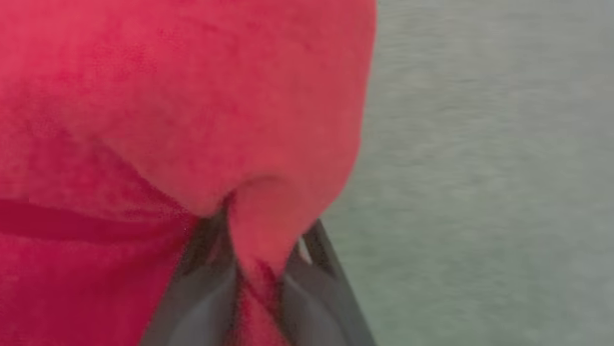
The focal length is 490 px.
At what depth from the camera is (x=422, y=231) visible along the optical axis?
6.36 inches

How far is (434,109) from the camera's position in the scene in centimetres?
17.0

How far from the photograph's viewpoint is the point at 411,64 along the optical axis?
17.1cm

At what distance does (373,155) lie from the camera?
0.16m

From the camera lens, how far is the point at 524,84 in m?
0.17

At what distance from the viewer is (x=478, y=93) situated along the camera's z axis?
17.3 cm

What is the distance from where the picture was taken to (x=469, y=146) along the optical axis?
0.552 ft

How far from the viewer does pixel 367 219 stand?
159 mm

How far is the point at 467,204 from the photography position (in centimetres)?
16.3
